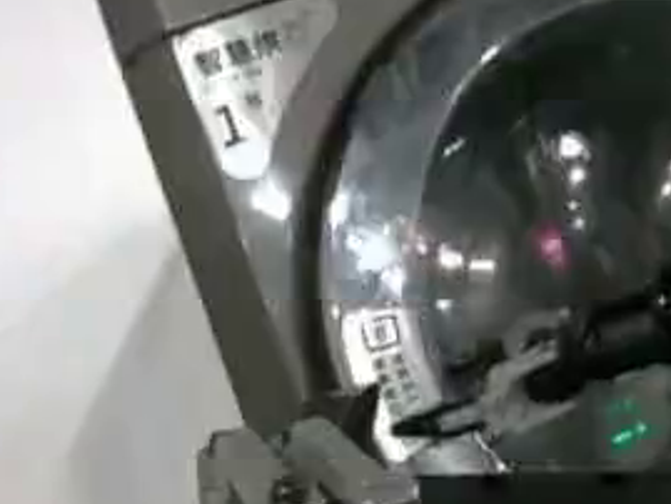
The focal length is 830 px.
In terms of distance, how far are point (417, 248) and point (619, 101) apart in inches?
8.68

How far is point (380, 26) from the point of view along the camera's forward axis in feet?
2.095

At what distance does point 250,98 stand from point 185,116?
49 millimetres

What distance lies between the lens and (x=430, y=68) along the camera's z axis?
60.2 centimetres

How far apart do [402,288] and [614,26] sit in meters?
0.272

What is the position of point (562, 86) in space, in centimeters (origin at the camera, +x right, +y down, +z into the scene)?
(18.0, -13.2, 63.2)

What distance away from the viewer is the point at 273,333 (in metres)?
0.599

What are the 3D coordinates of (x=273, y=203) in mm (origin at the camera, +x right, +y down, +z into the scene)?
(-42, -36, 620)

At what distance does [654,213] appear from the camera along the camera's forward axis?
0.646 metres

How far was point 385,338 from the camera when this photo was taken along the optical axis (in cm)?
57.1

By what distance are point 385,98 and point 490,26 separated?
0.100 metres

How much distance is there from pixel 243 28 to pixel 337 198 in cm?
15.8

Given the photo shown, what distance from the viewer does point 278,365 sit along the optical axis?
0.597 metres

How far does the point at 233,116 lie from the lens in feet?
2.075

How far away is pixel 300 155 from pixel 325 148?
20 millimetres

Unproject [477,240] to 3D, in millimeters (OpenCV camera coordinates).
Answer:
(110, -9, 624)

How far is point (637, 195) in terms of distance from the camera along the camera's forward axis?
648 mm

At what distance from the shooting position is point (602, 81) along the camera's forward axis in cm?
63.6
